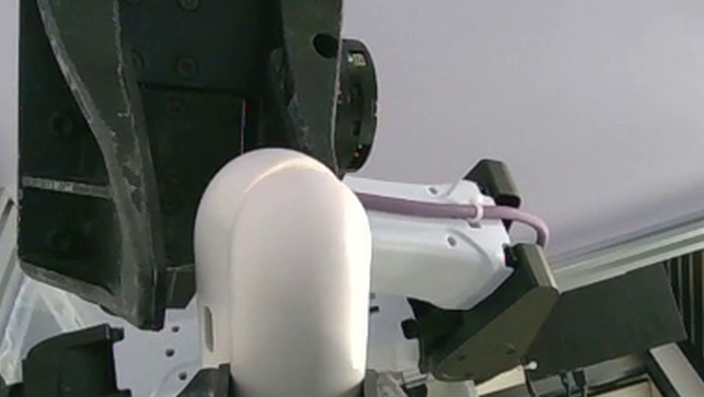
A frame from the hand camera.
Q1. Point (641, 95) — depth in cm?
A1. Maybe 84.1 cm.

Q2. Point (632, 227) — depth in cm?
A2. Maybe 92.9 cm.

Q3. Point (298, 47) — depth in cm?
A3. Maybe 20.7 cm.

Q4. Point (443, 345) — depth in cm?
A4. Maybe 49.8 cm.

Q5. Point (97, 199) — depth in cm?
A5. Maybe 20.2 cm.

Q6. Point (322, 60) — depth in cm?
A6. Maybe 20.8 cm.

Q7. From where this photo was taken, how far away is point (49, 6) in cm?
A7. Close to 18.6 cm.

